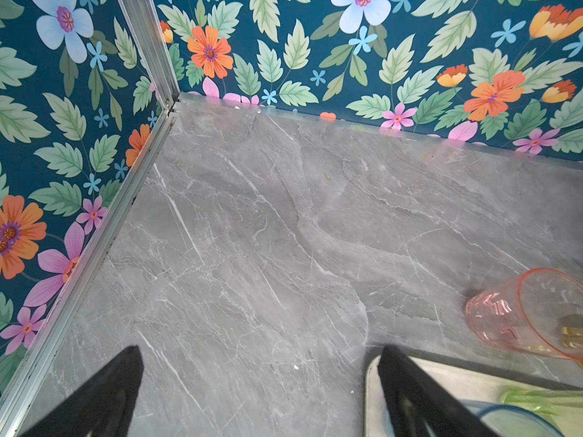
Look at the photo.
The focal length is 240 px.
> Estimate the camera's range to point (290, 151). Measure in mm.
It's roughly 456 mm from the lens.
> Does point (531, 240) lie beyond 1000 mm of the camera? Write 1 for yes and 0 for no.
0
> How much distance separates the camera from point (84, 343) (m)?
Around 0.285 m.
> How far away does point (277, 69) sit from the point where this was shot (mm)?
The camera is 460 mm from point (277, 69).
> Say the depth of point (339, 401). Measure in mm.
Its depth is about 298 mm.
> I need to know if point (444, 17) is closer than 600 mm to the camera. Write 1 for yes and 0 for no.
1
